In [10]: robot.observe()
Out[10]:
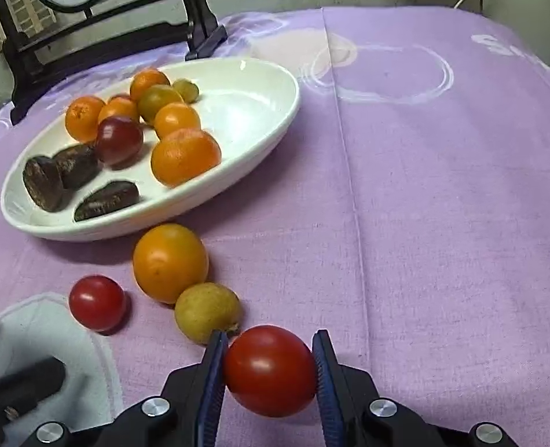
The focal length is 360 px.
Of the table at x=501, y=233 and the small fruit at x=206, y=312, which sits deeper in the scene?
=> the table
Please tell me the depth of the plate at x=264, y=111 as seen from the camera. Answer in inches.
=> 10.9 in
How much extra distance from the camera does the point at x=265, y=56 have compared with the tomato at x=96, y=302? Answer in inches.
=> 8.8 in
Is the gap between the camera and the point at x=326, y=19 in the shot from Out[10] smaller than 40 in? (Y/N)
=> Y
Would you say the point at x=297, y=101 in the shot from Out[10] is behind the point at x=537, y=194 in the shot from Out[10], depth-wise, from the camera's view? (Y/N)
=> Y
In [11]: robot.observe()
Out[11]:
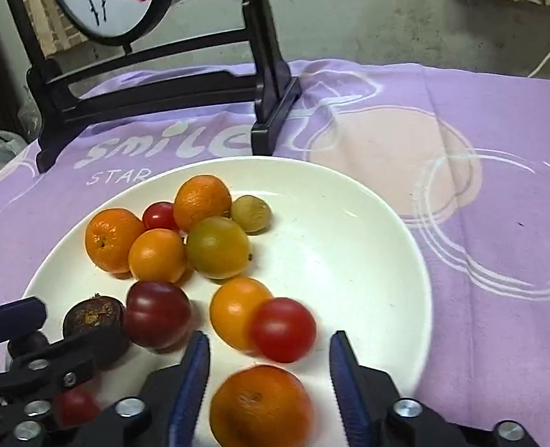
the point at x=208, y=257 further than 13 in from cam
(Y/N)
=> N
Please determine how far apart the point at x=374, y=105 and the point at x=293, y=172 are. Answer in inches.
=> 5.9 in
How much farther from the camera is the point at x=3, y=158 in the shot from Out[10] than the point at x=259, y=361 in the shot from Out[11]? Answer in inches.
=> 7.1 in
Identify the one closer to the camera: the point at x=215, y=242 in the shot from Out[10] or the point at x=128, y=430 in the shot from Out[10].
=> the point at x=128, y=430 in the shot from Out[10]
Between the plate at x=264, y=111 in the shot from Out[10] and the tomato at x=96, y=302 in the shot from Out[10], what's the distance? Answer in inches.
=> 7.6 in
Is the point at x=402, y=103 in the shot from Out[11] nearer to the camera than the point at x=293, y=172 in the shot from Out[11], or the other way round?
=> the point at x=293, y=172 in the shot from Out[11]
